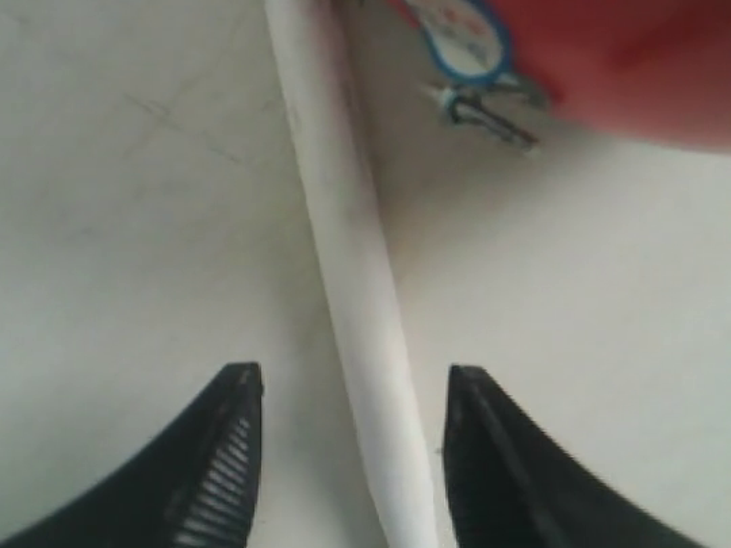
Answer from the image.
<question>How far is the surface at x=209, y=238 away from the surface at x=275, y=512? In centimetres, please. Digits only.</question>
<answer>7</answer>
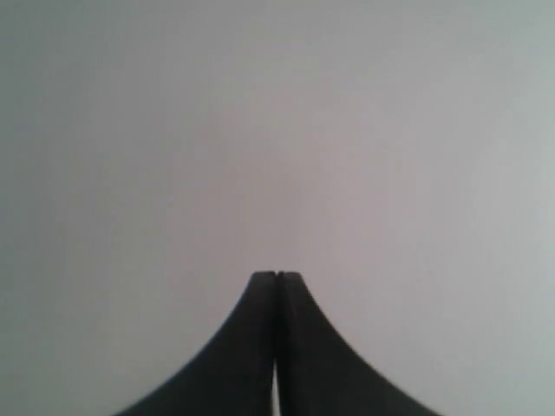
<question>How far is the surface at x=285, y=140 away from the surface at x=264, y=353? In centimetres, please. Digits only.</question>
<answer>29</answer>
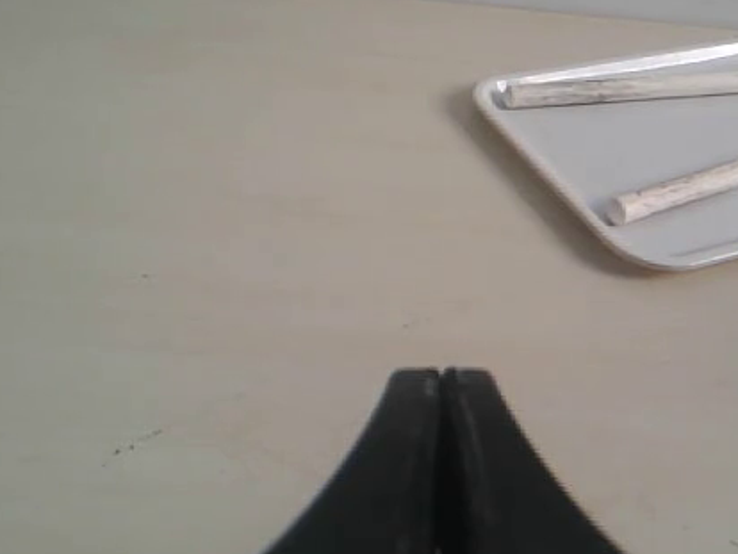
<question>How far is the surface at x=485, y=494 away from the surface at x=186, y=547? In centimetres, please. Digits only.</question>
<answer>23</answer>
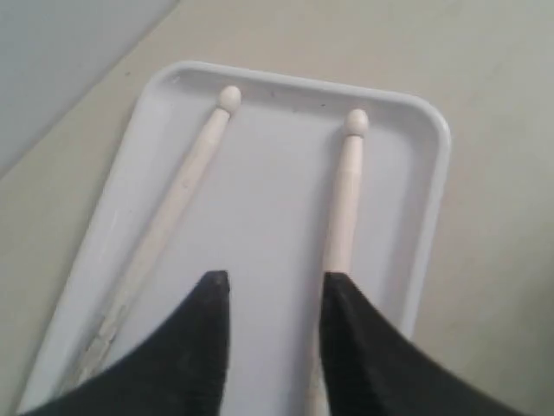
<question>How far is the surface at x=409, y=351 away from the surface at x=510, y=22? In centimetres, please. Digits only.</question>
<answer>26</answer>
